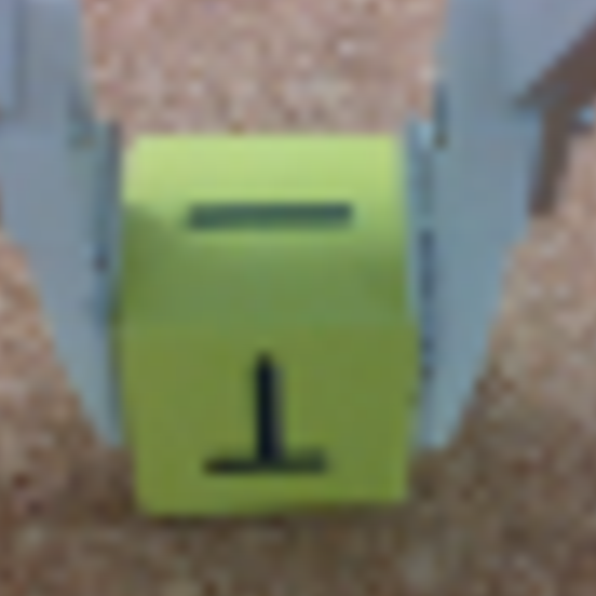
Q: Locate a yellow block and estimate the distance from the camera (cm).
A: column 277, row 345, 16.5cm
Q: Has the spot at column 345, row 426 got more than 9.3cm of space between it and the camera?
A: Yes
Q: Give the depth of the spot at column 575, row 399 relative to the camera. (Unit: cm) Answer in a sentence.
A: The depth of the spot at column 575, row 399 is 19.9cm.
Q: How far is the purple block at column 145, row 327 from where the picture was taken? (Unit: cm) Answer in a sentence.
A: I can't see the purple block here.
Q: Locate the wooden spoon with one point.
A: I can't find the wooden spoon in this picture.
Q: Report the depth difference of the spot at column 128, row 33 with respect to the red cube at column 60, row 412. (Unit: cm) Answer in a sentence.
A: There isn't a red cube in this view.
